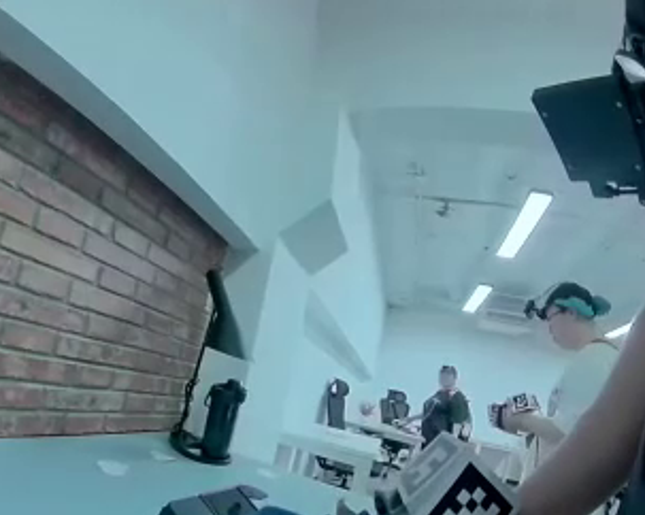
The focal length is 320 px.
Depth reading at the phone at 207,511 (mm)? Just the number. 225
Tell me the distance between the camera and the point at 460,471. (Unit: mm) Just the number. 185
Depth check: is the point at 488,235 in front of the point at 239,437 from the camera's point of view? Answer yes or no. no
Quick one: depth of the point at 113,150 (mm)? Just the number. 676
